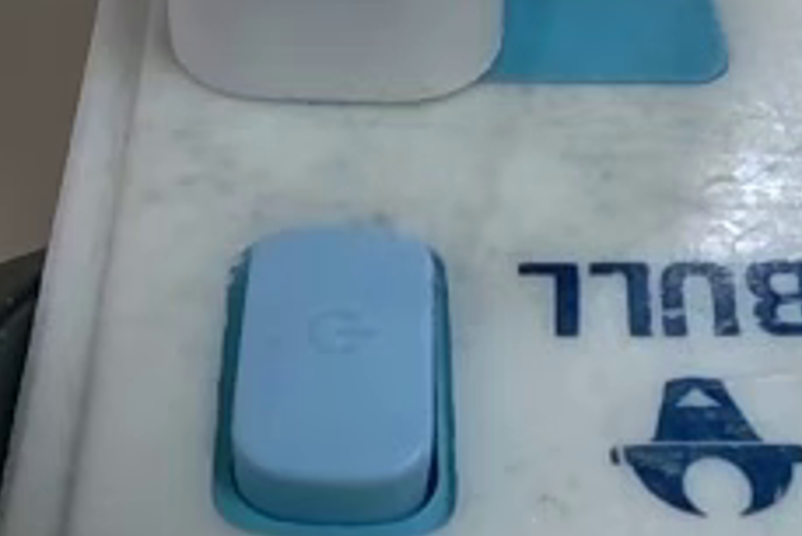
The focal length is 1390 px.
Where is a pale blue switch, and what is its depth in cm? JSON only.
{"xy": [330, 422], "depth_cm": 7.5}
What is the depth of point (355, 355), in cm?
7.9
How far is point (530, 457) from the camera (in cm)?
7.7
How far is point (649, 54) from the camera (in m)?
0.099
